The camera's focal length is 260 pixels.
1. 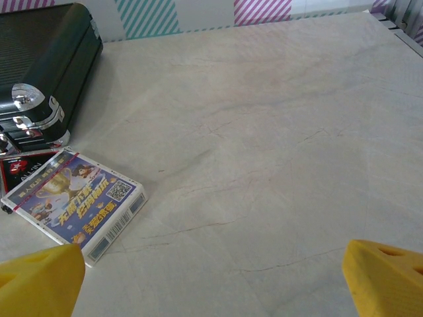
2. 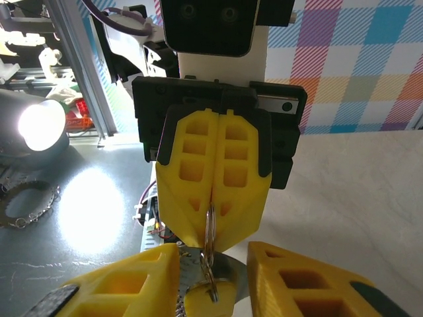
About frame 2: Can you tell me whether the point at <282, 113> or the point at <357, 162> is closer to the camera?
the point at <282, 113>
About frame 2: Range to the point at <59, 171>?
71.2 cm
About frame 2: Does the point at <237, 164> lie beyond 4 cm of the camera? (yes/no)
yes
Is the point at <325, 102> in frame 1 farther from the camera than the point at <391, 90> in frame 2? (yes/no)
no
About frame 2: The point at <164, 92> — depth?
14.4 cm
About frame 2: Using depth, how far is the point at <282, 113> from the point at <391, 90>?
81.4 cm
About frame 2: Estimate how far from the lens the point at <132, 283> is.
7.3 cm
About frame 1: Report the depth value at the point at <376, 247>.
8.3 cm
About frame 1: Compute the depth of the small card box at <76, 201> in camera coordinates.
18.0 cm
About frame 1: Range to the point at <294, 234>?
16.9 cm
